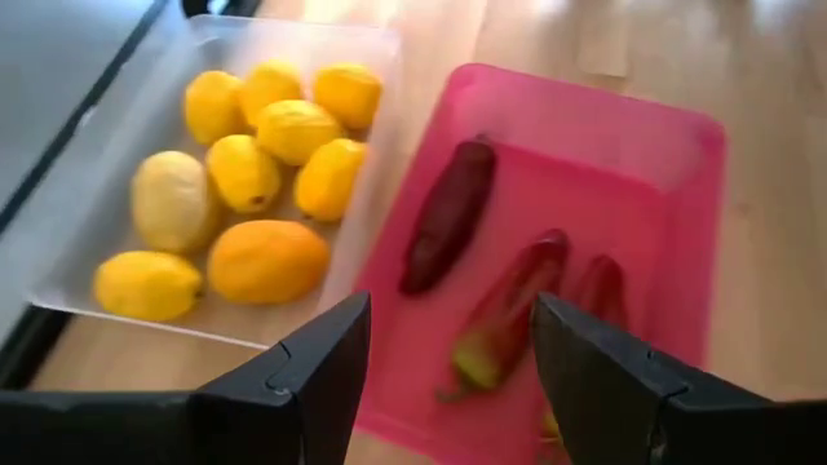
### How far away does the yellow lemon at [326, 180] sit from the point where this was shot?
11.7 inches

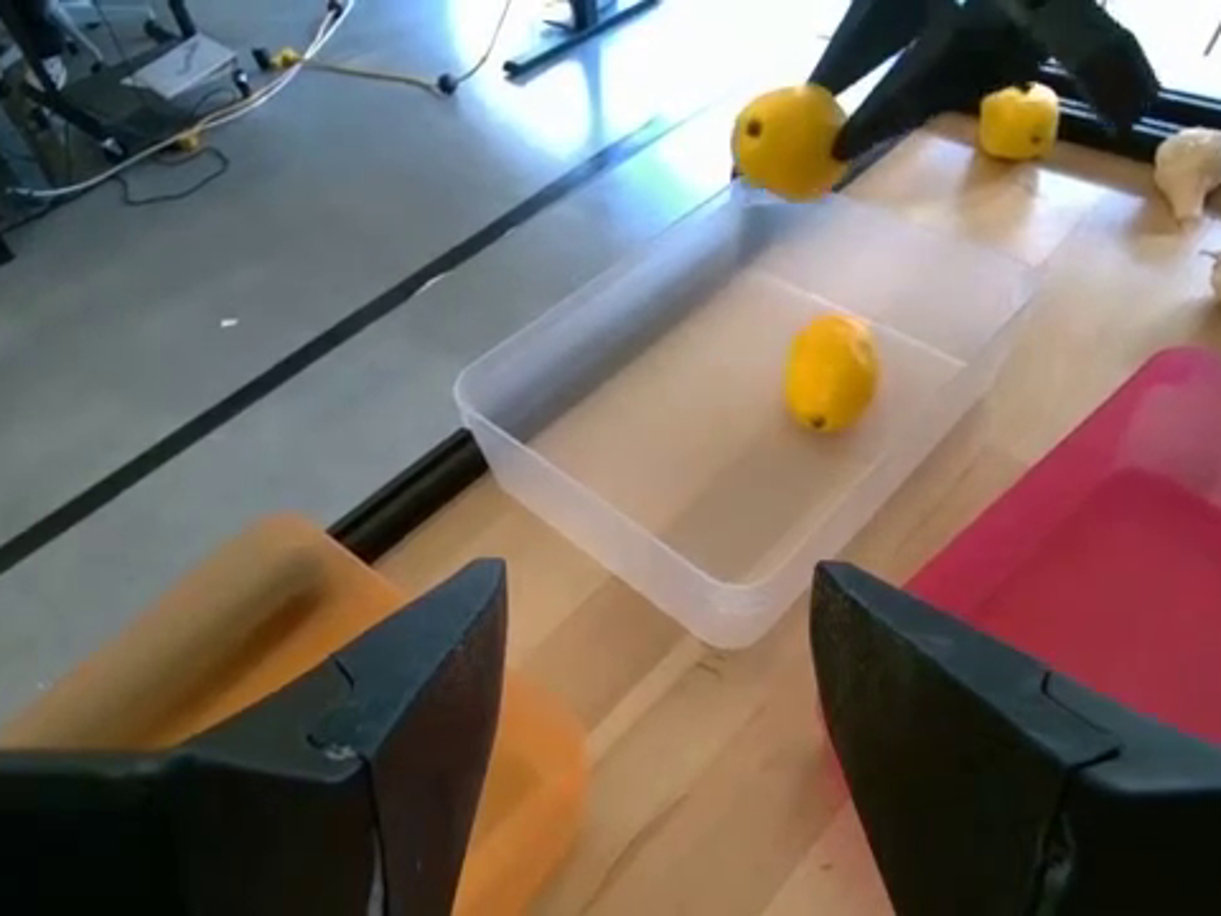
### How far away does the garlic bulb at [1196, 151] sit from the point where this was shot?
20.5 inches

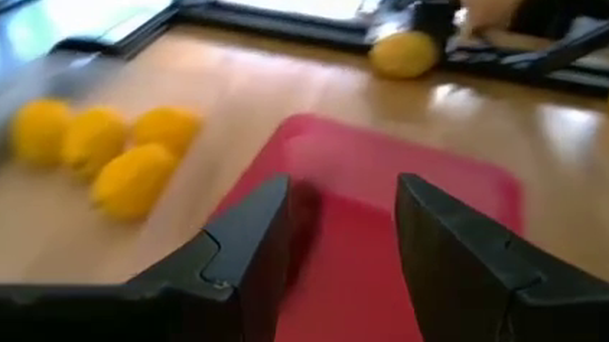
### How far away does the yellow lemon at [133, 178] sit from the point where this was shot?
14.0 inches

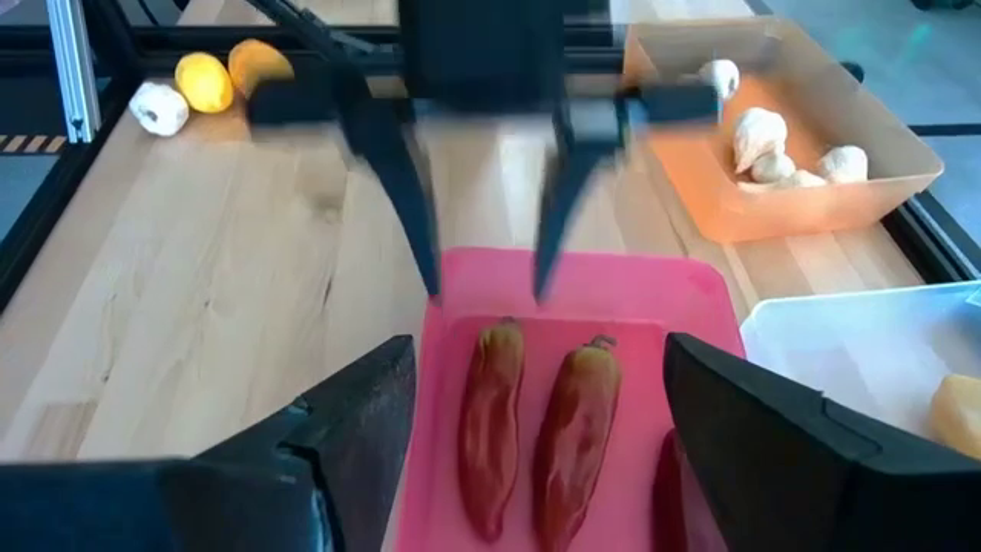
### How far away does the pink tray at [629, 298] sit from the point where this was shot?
13.8 inches

